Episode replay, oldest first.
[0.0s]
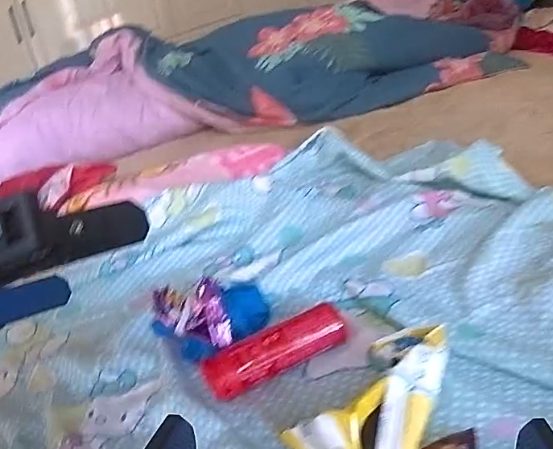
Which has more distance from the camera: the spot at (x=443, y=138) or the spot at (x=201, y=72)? the spot at (x=201, y=72)
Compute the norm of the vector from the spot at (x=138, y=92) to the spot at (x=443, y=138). 820 millimeters
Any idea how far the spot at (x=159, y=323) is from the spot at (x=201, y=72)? 847 millimeters
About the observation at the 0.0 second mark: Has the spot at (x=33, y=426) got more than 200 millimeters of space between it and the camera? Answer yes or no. yes
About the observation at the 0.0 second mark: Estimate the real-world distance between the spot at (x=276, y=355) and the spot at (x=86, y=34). 2749 millimeters
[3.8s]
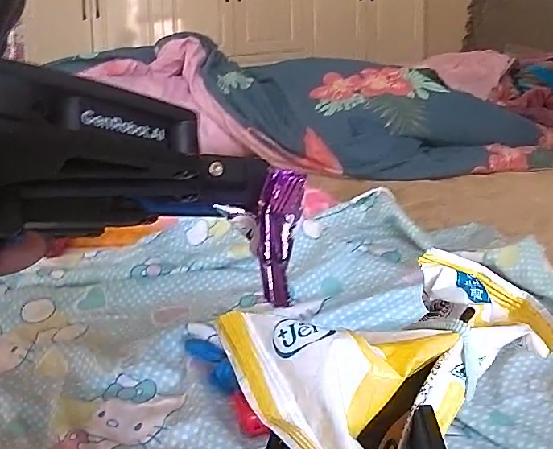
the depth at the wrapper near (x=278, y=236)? 186 millimeters
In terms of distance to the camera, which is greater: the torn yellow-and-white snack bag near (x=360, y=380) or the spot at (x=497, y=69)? the spot at (x=497, y=69)
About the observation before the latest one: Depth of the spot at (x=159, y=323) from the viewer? 371 millimeters
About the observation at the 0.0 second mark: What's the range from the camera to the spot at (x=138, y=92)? 1199 millimeters
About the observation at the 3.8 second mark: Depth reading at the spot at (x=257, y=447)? 274 millimeters
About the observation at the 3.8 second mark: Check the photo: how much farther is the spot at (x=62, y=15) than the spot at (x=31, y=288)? 1949 millimeters
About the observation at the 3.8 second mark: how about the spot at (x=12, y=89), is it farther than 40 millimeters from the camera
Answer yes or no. yes
